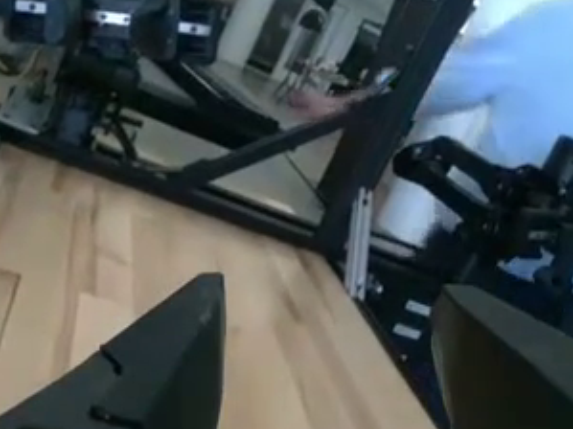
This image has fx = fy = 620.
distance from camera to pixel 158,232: 49.0 cm
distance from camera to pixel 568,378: 7.1 cm
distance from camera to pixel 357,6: 302.3 cm
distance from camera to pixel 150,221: 50.0 cm
